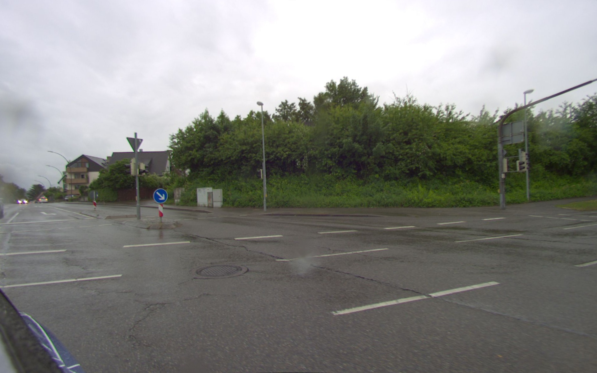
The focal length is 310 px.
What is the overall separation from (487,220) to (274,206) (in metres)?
14.0

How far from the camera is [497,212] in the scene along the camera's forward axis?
17458mm

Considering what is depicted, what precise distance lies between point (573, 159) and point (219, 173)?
32.9 meters

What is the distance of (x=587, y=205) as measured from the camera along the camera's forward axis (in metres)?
19.9

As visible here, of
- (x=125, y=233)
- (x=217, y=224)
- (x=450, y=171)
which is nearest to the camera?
(x=125, y=233)

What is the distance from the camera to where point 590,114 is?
1224 inches

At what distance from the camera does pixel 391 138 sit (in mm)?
25469

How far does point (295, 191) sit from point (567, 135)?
2712cm

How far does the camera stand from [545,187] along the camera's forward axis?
1031 inches

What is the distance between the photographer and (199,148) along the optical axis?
3200 centimetres

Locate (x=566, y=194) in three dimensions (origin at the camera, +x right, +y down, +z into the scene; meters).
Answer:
(21.81, 0.69, 24.76)

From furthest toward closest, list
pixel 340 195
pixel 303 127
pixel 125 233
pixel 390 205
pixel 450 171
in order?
1. pixel 303 127
2. pixel 450 171
3. pixel 340 195
4. pixel 390 205
5. pixel 125 233

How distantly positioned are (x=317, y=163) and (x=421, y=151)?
8274 millimetres

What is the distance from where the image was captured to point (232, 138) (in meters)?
28.9

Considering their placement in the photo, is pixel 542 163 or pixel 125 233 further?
pixel 542 163

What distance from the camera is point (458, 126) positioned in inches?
1140

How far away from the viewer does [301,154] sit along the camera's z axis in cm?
2592

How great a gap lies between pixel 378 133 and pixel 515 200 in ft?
35.4

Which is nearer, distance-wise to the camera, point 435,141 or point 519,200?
point 519,200

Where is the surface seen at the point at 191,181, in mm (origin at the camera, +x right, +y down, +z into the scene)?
(-11026, -464, 33389)

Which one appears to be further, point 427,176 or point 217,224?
point 427,176

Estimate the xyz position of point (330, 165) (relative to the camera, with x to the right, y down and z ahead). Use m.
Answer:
(3.05, -1.60, 26.04)

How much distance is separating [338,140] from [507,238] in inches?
711
